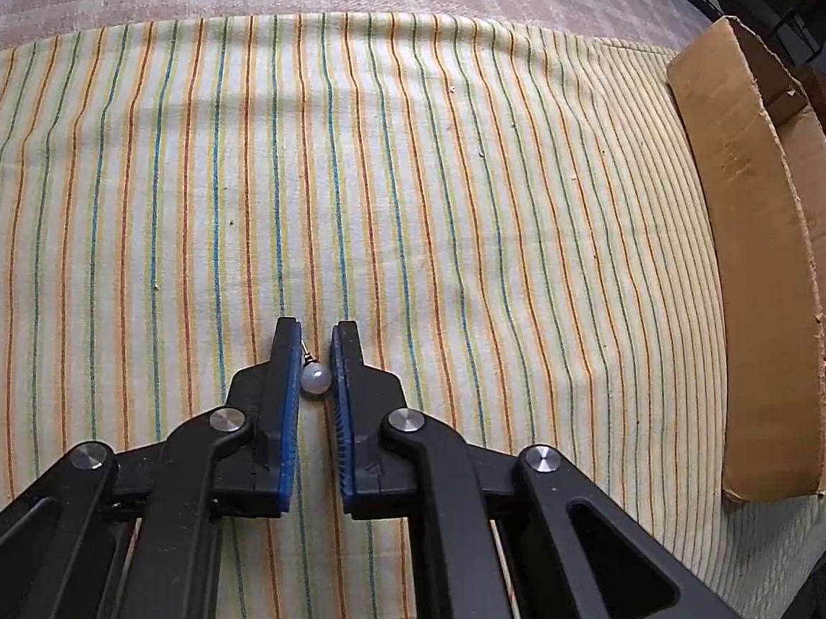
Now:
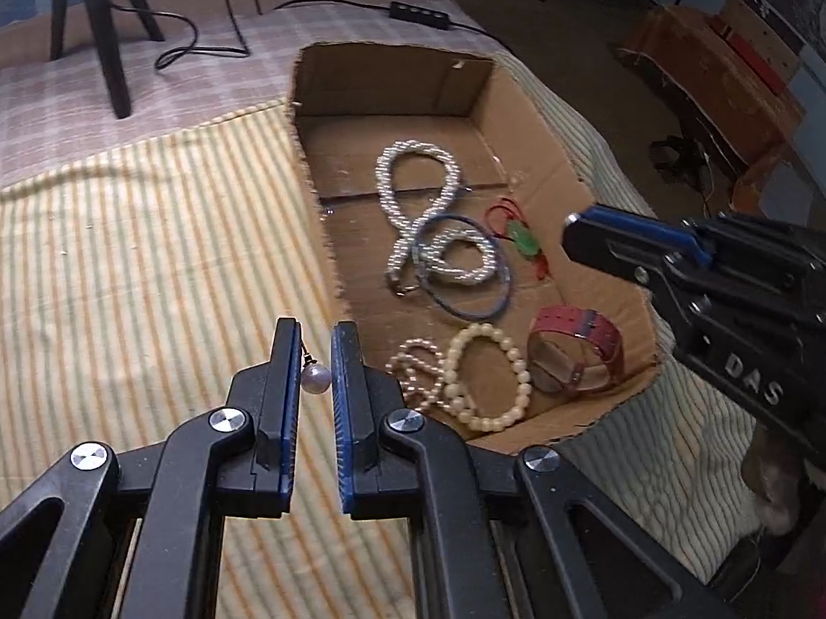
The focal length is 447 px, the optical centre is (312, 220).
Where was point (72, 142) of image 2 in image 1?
out of view
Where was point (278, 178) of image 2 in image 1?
[676, 142]
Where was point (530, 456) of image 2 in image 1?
on the gripper
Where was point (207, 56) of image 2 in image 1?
out of view
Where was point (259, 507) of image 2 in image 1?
on the gripper
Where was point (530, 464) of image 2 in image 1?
on the gripper
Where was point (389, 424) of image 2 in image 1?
on the gripper
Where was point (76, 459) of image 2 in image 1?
on the gripper
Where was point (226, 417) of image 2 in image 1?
on the gripper
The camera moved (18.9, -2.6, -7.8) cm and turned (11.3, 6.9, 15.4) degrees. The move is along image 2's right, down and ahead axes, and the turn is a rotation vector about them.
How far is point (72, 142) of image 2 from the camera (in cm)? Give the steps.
In image 1: out of view, so can't triangulate
Estimated depth ≈ 29.6 cm
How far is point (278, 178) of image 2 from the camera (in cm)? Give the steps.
In image 1: (676, 142)
Lens distortion: too large to triangulate
Estimated depth ≈ 29.7 cm
